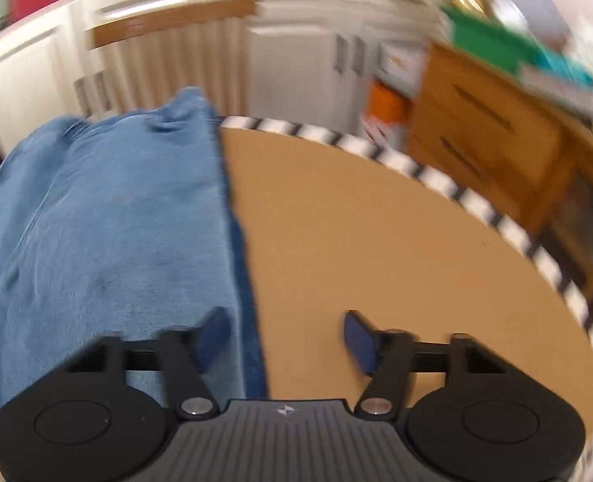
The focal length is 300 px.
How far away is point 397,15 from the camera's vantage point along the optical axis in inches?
32.29

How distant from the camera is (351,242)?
0.802 feet

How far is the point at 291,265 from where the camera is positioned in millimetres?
227

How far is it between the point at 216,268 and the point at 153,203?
0.267 feet

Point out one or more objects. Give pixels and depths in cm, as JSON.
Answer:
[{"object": "wooden dresser", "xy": [485, 131], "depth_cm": 55.4}, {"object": "jeans", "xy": [106, 225], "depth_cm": 19.6}]

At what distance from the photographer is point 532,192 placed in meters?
0.482

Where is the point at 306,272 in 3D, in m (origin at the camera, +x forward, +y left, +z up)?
(0.224, -0.007, -0.023)

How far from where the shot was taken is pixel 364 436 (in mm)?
47

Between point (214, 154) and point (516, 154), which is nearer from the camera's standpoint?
point (214, 154)

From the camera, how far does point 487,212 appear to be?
0.903 feet

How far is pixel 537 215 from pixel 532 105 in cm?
23.0

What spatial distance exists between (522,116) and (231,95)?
0.769 m

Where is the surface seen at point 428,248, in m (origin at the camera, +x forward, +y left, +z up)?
(0.244, -0.113, -0.006)

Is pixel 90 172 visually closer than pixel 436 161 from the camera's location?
Yes

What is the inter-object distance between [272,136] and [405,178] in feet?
0.532

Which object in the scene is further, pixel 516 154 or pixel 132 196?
pixel 516 154

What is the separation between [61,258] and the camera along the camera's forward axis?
176mm

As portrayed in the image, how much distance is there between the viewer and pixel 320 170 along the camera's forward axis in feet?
1.006
